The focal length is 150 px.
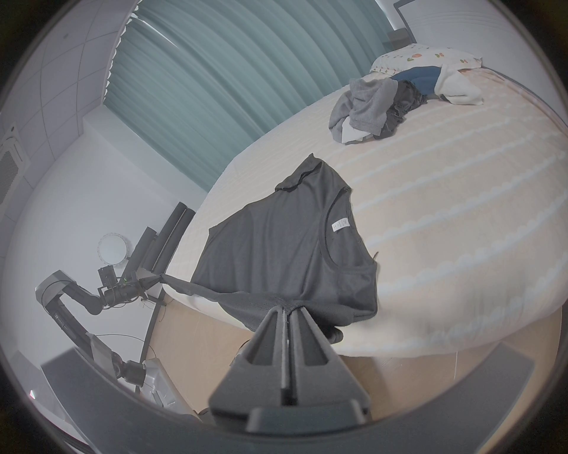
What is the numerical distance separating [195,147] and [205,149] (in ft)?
0.546

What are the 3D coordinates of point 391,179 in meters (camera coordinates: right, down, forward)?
(0.208, -0.091, 0.250)

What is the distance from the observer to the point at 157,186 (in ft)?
6.517

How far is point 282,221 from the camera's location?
1.240 feet

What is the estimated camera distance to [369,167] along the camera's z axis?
30.2 cm

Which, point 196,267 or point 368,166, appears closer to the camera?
point 368,166

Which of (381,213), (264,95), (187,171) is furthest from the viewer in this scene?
(187,171)

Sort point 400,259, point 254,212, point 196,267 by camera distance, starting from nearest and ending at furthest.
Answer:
point 400,259 → point 254,212 → point 196,267

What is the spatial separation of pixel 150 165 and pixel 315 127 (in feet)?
8.700

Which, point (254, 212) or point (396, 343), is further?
point (254, 212)

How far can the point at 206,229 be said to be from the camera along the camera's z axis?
75.6cm

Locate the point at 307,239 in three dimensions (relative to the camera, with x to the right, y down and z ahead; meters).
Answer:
(0.046, 0.024, 0.296)

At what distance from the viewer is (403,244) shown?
0.183 meters

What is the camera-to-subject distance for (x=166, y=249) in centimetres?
191.9

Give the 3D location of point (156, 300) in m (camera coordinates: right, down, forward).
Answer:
(-1.919, 1.110, 1.761)

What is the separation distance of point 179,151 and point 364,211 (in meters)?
2.646

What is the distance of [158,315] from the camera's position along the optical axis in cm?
176.2

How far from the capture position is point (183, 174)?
2308mm

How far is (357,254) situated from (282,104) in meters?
1.663

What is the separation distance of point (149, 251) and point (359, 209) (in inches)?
101.56

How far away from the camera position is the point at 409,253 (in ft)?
0.563

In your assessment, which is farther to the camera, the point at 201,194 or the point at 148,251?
the point at 201,194

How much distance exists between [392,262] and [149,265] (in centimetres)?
260.8
